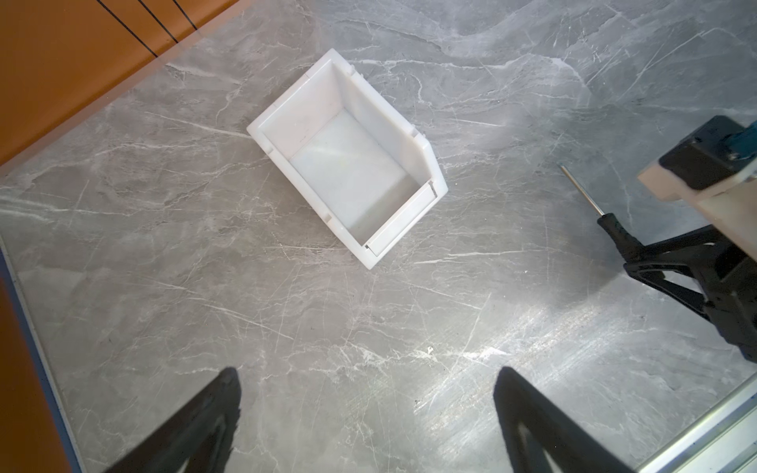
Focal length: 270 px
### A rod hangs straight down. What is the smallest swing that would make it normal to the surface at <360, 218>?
About 1 deg.

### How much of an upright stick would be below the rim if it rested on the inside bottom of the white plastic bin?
About 7.7 cm.

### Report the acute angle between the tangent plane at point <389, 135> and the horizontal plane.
About 90 deg.

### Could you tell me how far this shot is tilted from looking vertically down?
About 9 deg.

